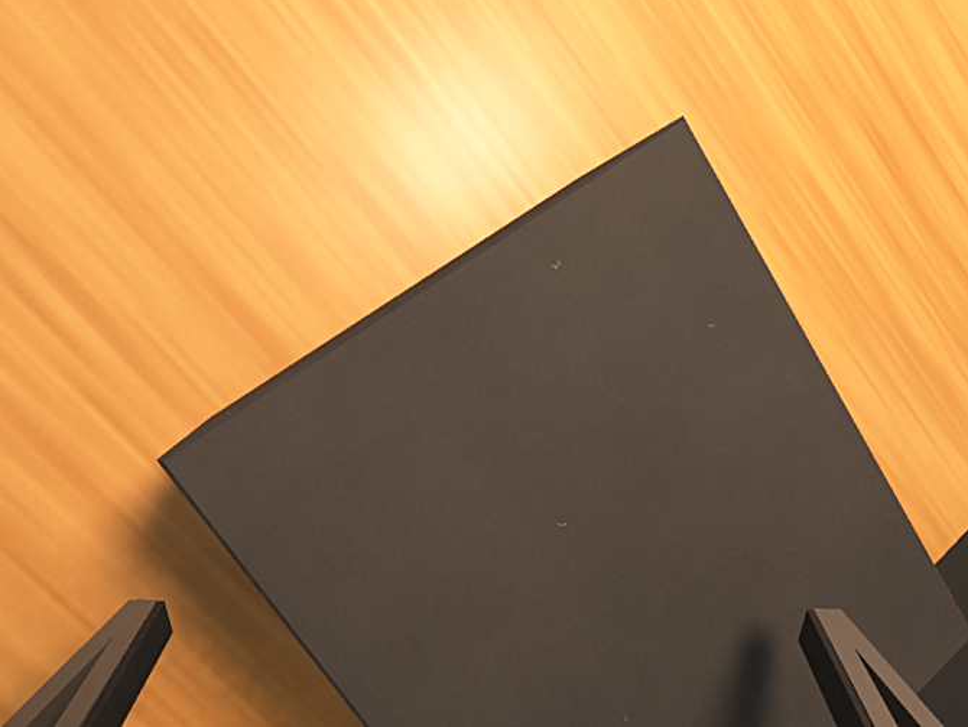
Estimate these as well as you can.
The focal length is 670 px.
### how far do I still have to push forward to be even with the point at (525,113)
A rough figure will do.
The point at (525,113): 4 in.

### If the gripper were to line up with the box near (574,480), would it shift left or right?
That's right.

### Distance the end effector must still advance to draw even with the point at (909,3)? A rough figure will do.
About 6 in, forward only.

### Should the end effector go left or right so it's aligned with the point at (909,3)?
I'd say right.

